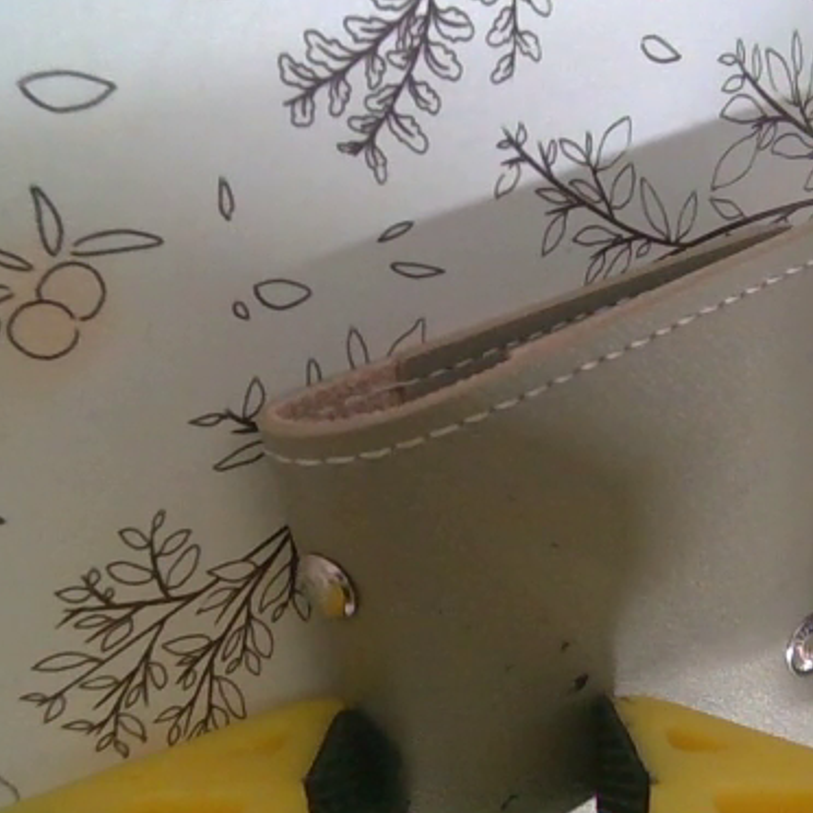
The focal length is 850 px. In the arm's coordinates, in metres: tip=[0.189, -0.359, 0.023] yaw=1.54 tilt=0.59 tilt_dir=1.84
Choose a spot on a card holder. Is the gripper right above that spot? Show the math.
Card holder: at (630, 446)
Where the gripper would land: (478, 734)
Offset right in the image ≈ 0.011 m
Offset up in the image ≈ 0.034 m
Image right, in the arm's axes = (cos(yaw), sin(yaw)) = (cos(1.54), sin(1.54)) = (0.031, 1.000)
Image up, in the arm's axes = (-sin(yaw), cos(yaw)) = (-1.000, 0.031)
Move = offset right × image right + offset up × image up = 0.011 × (0.031, 1.000) + 0.034 × (-1.000, 0.031) = (-0.034, 0.012) m
Goal = tip + move = (0.189, -0.359) + (-0.034, 0.012) = (0.155, -0.347) m
Length of the move = √((-0.034)² + 0.012²) = 0.036 m
Lined up (within 0.02 m)? 0.036 ≥ 0.02, so no
